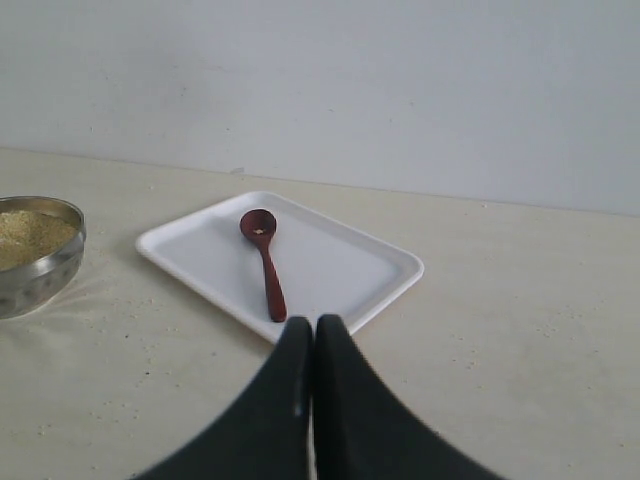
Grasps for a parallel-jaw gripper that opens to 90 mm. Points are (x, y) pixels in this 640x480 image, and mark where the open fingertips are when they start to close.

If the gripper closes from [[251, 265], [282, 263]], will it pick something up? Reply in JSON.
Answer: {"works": true}

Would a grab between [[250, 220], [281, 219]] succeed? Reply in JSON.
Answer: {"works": false, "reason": "finger_hits_object"}

